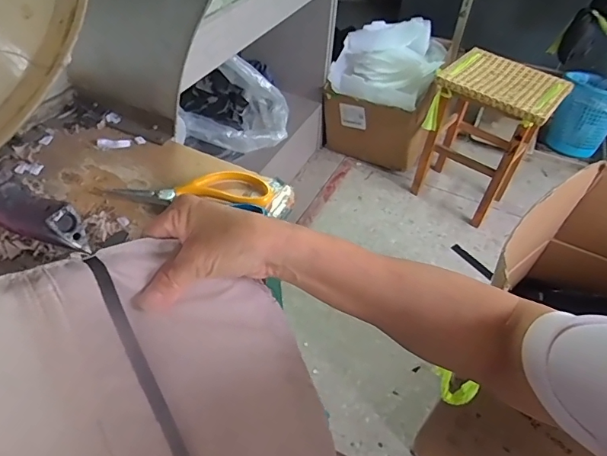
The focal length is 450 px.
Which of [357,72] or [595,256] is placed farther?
[357,72]

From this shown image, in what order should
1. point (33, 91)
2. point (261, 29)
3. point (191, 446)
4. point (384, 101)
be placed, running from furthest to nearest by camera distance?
point (384, 101)
point (261, 29)
point (191, 446)
point (33, 91)

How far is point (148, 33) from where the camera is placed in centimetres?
50.6

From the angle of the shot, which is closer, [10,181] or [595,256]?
[10,181]

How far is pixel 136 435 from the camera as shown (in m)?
0.283

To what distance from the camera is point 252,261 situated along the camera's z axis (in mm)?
329

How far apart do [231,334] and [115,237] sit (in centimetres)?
19.6

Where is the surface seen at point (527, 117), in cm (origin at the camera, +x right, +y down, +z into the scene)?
(64.3, -31.8, 130.4)

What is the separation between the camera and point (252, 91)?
4.259ft

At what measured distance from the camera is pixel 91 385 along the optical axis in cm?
28.4

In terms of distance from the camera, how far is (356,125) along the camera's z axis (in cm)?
179.1

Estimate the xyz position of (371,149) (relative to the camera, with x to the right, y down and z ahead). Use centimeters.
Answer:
(27.9, -32.2, 187.3)

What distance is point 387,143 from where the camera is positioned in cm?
180.9

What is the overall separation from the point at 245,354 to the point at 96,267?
0.124 m

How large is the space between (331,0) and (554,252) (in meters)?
1.039

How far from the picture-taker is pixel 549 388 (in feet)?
1.006

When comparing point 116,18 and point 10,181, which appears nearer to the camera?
point 10,181

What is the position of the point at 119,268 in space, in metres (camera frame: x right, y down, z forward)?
(-0.131, 0.029, 0.325)

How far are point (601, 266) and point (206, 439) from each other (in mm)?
1096

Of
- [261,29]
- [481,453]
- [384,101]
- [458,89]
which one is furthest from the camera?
[384,101]

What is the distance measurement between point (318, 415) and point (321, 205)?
1.361 meters

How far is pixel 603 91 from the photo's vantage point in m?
1.743

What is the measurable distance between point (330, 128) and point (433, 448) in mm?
1259
